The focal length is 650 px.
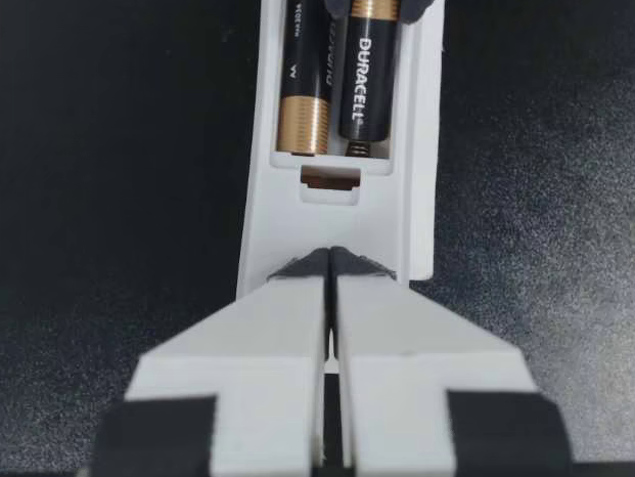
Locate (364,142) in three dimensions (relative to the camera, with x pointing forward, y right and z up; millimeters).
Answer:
(163, 12, 24)

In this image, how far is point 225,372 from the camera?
0.064 metres

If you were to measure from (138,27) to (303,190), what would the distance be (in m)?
0.083

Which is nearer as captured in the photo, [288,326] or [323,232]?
[288,326]

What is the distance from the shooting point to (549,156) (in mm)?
188

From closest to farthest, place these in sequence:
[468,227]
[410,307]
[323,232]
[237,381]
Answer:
[237,381] < [410,307] < [323,232] < [468,227]

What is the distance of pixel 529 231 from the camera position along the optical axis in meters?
0.186

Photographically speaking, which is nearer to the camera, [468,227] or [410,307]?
[410,307]

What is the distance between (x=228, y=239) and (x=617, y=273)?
4.40 inches

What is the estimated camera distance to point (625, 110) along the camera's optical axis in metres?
0.189

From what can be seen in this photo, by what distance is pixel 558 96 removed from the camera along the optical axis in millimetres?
190

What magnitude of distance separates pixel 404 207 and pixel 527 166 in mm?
52

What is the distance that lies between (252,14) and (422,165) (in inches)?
2.75

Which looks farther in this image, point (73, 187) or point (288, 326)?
point (73, 187)

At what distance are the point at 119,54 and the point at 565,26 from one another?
0.134 metres

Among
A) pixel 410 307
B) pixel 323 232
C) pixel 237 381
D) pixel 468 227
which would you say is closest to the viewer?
pixel 237 381

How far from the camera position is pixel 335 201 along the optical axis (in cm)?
15.6

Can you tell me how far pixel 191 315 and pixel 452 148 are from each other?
8.9 centimetres

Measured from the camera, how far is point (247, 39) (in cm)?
19.6

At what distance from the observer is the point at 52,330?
0.189 metres

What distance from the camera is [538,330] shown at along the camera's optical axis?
0.182 metres

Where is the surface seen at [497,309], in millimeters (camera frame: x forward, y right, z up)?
(183, 51, -20)

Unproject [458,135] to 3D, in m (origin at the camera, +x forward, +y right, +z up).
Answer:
(0.190, 0.041, 0.030)
